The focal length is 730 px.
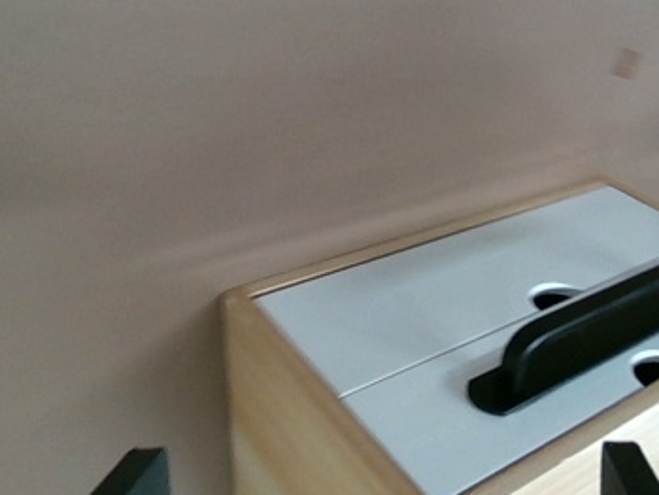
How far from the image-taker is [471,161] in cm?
52.0

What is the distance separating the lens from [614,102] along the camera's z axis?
57.9 centimetres

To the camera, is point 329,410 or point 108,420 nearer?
point 329,410

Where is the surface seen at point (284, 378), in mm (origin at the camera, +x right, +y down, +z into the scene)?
(-22, 68, 401)

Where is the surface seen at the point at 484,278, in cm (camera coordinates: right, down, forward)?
(10.2, 2.0, 47.6)

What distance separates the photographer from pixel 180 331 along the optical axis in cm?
45.7

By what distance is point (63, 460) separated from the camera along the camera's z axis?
1.501 ft

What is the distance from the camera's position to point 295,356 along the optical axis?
40.2 cm

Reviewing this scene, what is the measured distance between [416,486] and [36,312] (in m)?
0.215

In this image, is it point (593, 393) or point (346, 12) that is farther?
point (346, 12)

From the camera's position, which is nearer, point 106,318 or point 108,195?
point 108,195

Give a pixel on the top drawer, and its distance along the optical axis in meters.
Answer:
[486,429], 0.353 meters

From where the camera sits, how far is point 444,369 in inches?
15.53

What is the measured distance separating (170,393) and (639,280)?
292 mm

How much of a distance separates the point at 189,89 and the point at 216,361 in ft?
0.594

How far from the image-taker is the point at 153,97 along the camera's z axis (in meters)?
0.379

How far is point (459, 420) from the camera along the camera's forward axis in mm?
360

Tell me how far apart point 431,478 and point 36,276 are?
220 mm
